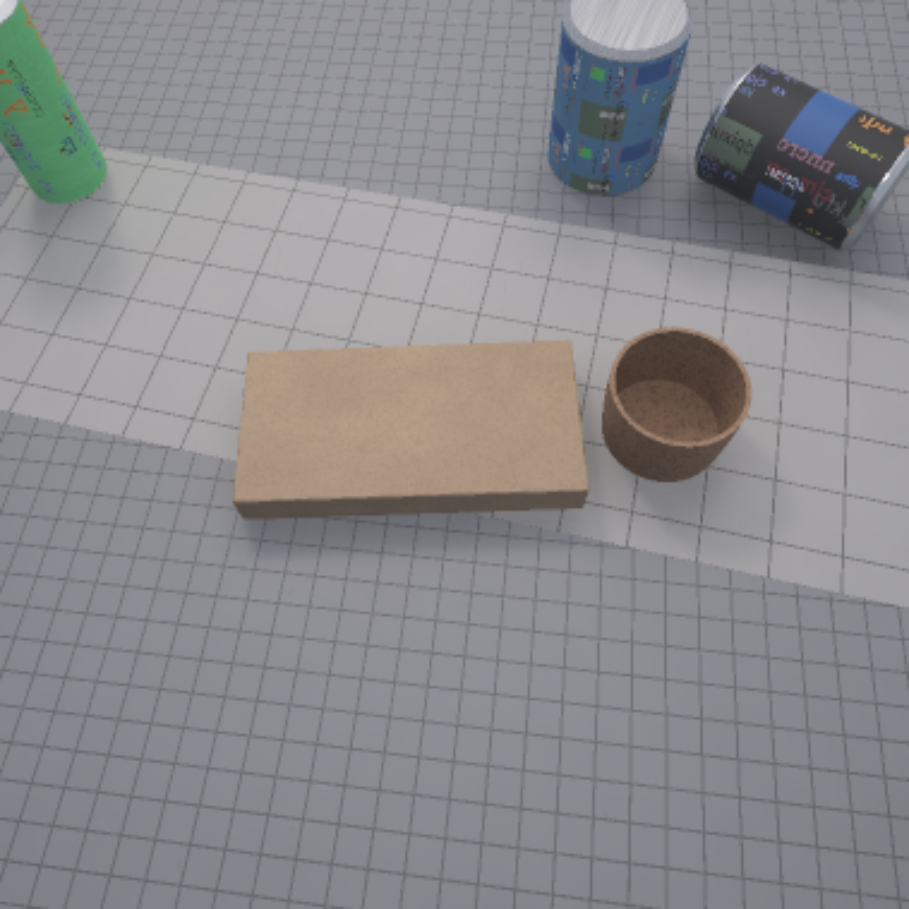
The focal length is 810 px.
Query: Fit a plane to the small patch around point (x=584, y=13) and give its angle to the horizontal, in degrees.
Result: 2 degrees.
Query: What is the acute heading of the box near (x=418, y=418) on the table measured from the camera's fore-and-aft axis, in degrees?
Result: 90 degrees.
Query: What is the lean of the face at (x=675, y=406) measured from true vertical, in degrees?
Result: 90 degrees.
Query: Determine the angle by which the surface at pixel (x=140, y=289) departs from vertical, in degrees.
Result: 90 degrees.
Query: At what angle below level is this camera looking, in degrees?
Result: 63 degrees.
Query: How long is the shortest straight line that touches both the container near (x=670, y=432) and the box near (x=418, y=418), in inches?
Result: 0.5 inches.
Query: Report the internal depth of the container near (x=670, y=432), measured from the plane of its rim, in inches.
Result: 1.8 inches.
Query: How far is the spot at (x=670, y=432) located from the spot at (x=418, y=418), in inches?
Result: 5.6 inches.
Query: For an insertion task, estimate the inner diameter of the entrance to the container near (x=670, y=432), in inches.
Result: 2.6 inches.
